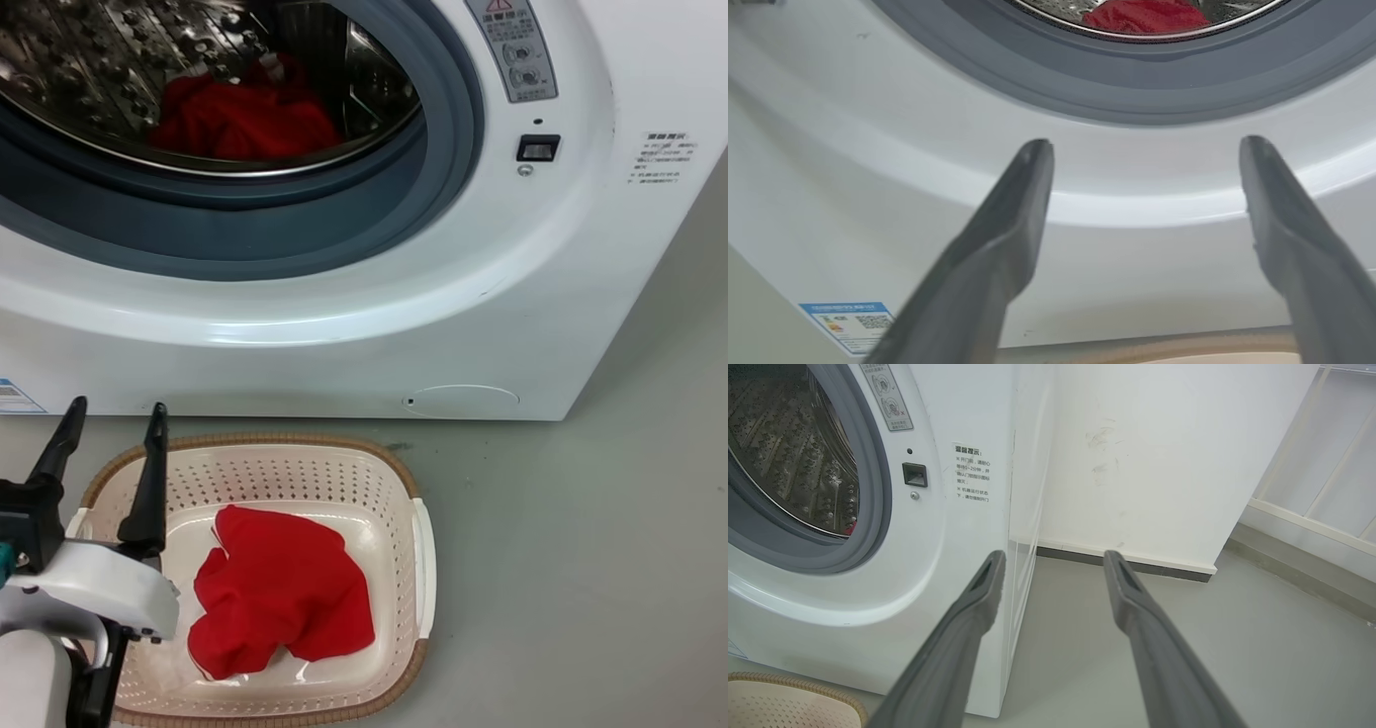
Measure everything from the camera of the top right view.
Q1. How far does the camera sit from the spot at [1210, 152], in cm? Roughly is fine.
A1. Approximately 31cm.

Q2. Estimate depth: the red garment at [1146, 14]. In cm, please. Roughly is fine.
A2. Approximately 37cm.

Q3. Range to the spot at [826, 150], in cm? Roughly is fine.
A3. Approximately 30cm.

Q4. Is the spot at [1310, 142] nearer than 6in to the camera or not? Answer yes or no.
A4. No.

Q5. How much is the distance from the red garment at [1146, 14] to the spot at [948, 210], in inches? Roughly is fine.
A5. Approximately 8in.

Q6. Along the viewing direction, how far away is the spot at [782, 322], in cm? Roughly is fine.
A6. Approximately 59cm.

